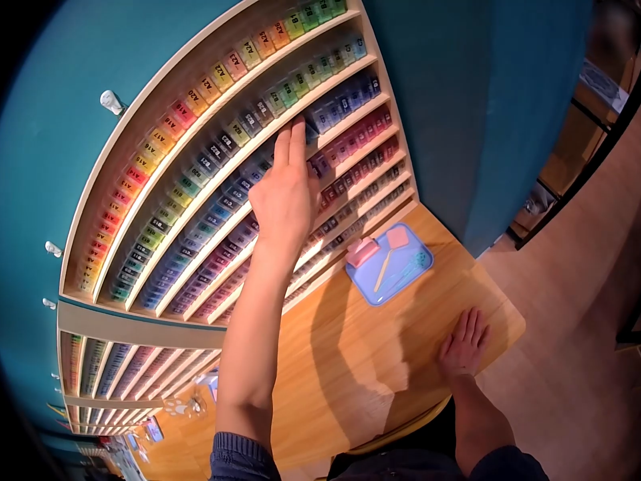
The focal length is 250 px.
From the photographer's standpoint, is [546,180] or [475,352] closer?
[475,352]

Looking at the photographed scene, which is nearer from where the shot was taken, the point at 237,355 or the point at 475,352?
the point at 237,355

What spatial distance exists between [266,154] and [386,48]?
0.712 feet

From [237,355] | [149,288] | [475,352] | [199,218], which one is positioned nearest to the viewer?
[237,355]

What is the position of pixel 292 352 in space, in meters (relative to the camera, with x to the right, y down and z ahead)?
(-0.086, 0.315, 0.645)

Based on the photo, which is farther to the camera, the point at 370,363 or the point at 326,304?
the point at 326,304

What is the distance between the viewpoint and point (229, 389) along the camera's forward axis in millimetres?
245

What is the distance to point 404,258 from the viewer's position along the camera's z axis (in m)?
0.585

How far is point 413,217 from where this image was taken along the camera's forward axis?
1.984ft

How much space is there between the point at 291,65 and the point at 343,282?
522 mm

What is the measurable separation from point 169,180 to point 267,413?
32.8 centimetres

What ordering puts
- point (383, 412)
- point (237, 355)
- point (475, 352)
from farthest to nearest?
1. point (383, 412)
2. point (475, 352)
3. point (237, 355)

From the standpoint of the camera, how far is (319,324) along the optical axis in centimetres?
64.0

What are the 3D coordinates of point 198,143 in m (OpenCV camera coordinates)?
(-0.160, -0.121, 0.270)

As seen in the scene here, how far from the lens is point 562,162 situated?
0.515 meters

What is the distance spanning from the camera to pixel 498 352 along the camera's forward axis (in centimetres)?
40.6

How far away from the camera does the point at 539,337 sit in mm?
861

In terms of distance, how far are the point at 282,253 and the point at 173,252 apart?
0.202 meters

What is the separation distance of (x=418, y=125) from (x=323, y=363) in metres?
0.593

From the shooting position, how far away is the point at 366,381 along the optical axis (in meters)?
0.531

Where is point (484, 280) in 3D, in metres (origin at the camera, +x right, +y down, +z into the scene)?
(0.386, 0.096, 0.485)

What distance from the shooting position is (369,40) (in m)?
0.228

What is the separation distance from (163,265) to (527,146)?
663 millimetres
